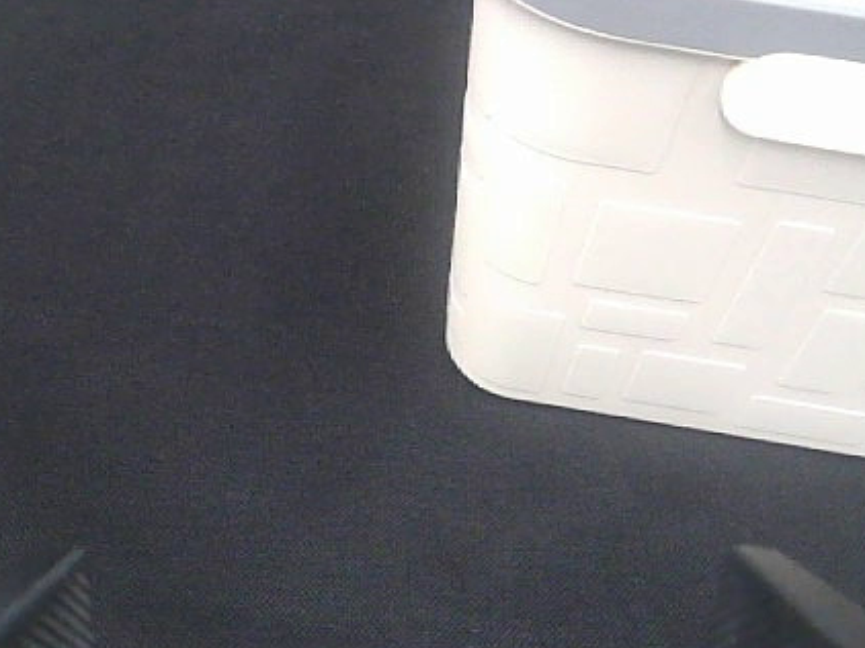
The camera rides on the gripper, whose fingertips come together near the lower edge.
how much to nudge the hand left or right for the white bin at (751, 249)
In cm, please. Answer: 12.2 cm to the right.
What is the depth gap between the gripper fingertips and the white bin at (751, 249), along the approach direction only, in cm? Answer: About 23.1 cm.
